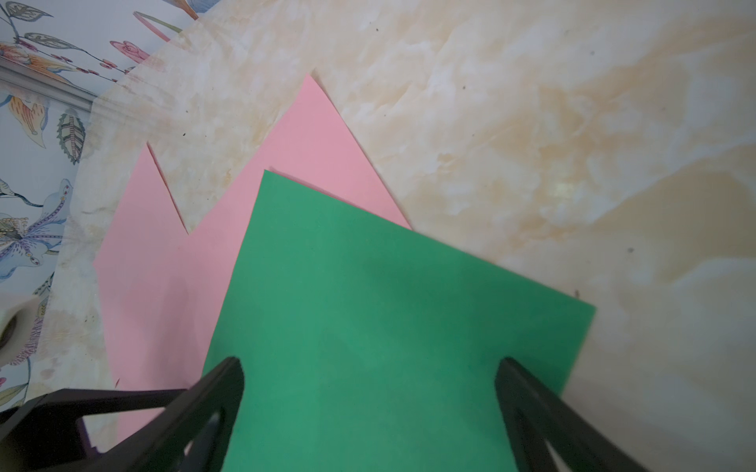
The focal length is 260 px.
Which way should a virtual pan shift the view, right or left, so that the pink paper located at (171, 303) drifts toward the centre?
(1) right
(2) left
2
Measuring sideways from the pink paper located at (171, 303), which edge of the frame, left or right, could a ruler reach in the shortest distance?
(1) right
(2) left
2
